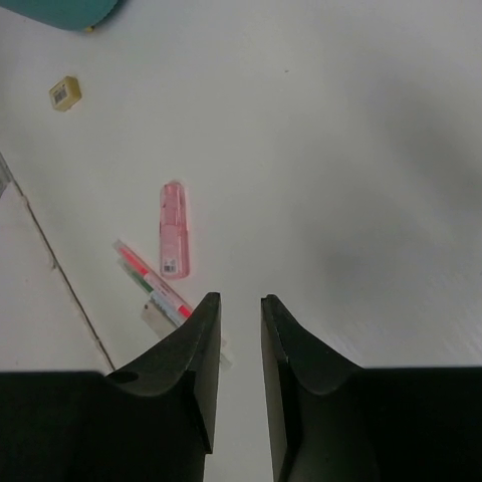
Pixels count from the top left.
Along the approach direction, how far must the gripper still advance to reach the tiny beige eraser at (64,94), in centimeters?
About 30.2 cm along the axis.
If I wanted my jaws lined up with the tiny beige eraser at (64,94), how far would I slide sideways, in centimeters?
Roughly 18.2 cm left.
